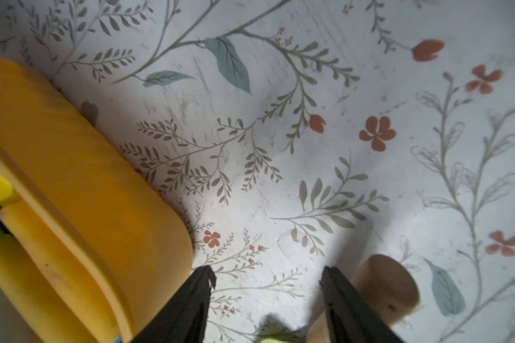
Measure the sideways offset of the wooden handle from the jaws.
Right 0.049 m.
